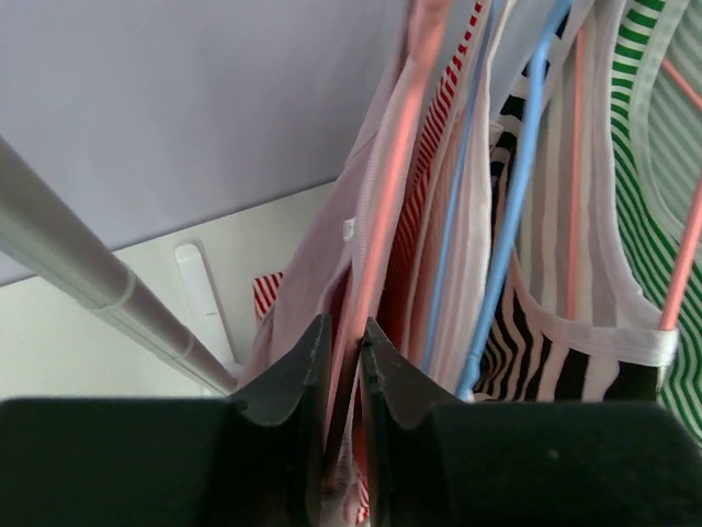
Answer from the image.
Prompt: Is point <163, 393> further away from the camera than point <199, 44>? True or false?
Response: true

Prompt: How far is point <241, 276> from me, looking through this camera in inches? Tell me briefly.
Response: Depth: 20.9 inches.

Prompt: Looking at this photo, what's the depth of point <611, 233> in inches? Tell me briefly.
Response: Close to 7.8 inches.

Prompt: Does point <215, 482> appear closer to the camera than point <574, 246> in this picture? True or false?
Response: true

Prompt: I want to know how far point <259, 183> is from the camera. I need it in inches. Tell me briefly.
Response: 20.8 inches, roughly.

Prompt: Find the real distance, not the image one, between point <611, 233> and point <241, 276>. I need it in inches. Tell me briefly.
Response: Around 16.6 inches, point to point.

